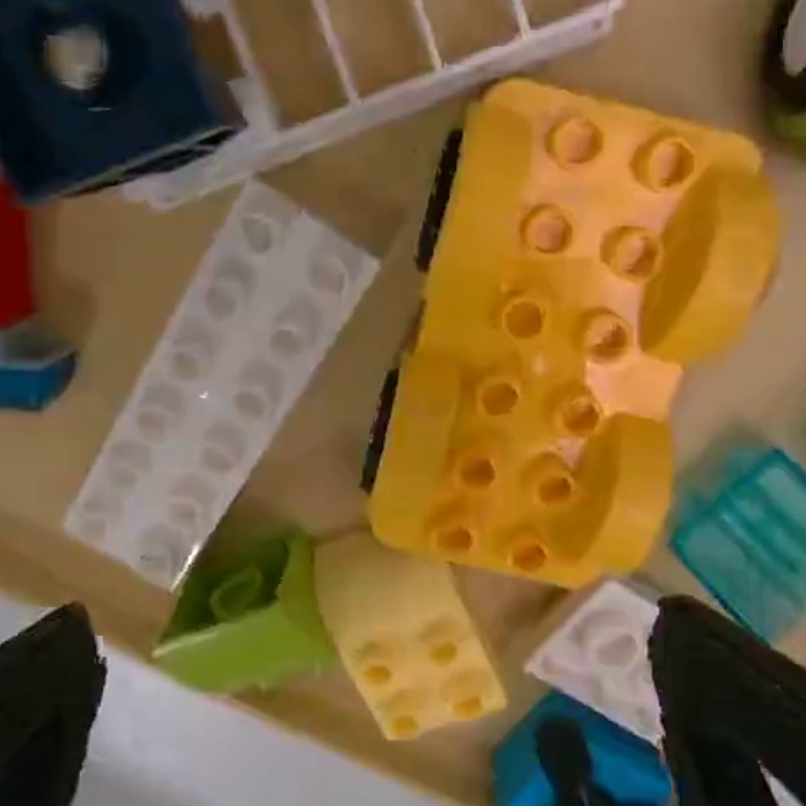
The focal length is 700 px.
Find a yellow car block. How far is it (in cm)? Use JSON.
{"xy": [528, 334], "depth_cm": 12.6}
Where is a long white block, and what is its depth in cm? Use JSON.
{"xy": [222, 380], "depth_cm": 15.5}
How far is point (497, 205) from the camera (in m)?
0.12
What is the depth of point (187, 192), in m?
0.14
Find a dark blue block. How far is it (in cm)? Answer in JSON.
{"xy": [59, 61], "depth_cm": 9.7}
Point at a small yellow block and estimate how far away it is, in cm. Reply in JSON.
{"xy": [410, 638], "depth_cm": 16.2}
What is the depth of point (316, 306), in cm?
14.8
